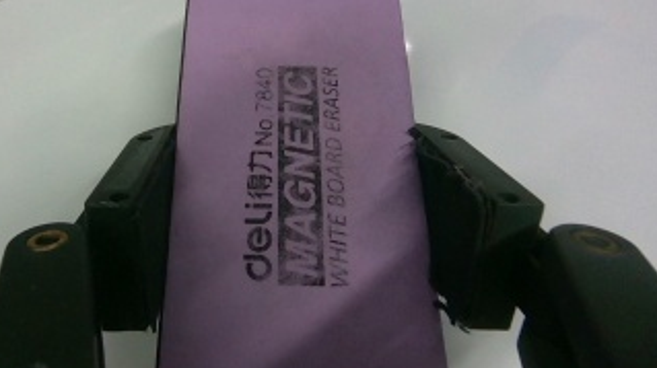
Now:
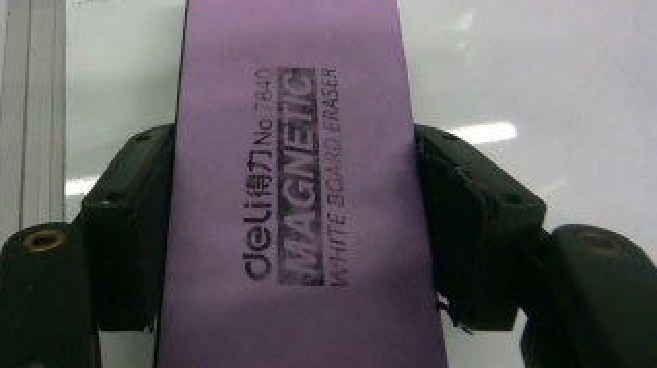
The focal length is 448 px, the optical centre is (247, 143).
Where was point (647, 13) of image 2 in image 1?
[63, 77]
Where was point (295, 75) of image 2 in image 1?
moved
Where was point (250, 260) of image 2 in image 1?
moved
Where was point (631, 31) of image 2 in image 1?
[45, 105]
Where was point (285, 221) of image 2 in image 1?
moved
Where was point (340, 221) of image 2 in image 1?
moved
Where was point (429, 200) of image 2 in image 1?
on the gripper
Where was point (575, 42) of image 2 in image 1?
out of view
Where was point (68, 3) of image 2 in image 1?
out of view
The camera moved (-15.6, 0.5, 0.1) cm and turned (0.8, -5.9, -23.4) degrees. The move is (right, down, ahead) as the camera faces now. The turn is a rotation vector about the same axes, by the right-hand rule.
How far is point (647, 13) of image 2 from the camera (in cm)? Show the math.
Same point in image 1: (63, 77)
Lens distortion: small
Corrected for the turn = (63, 77) rotated by (-0.8, 5.9, 23.4) degrees = (152, 29)
Parallax in x = 152 - 647 = -495 px
Pixels from centre = 152 - 247 = -95 px
Depth = (focal length · move right - pixels from centre · move ahead) / parallax = (448 · (-15.6) - (-95) · 0.1) / (-495) = (-6988.8 - (-9.5)) / (-495) = -6979.3 / (-495) = 14.1 cm
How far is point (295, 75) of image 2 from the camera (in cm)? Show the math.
Same point in image 1: it moved, so can't triangulate
Depth by eye ≈ 8.9 cm
